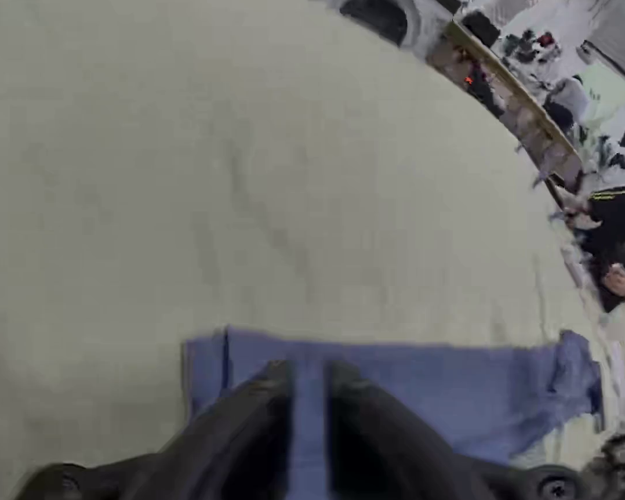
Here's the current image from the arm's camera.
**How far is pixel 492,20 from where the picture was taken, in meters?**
2.619 m

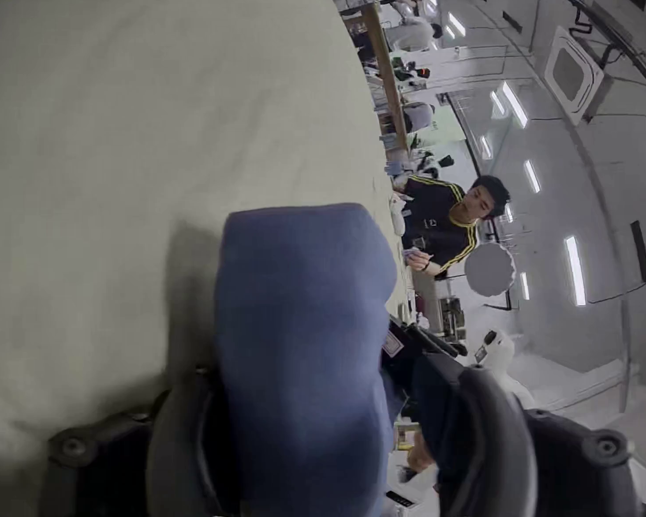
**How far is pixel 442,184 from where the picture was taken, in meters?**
1.251 m

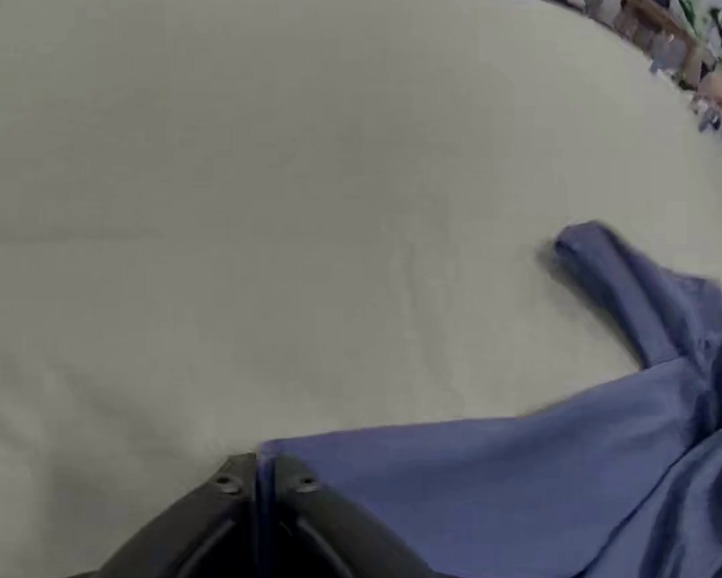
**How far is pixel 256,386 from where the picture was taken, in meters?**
0.133 m

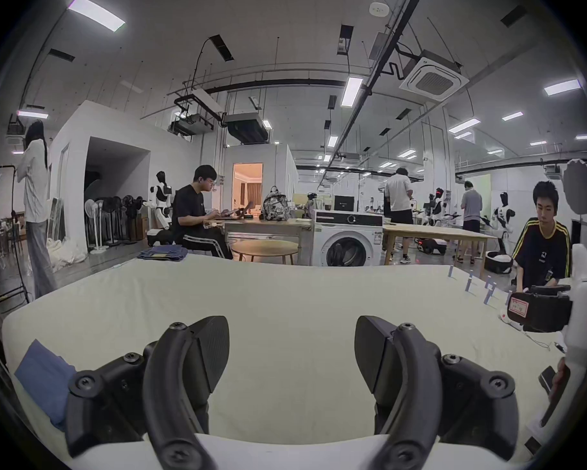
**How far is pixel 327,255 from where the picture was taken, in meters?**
1.543 m

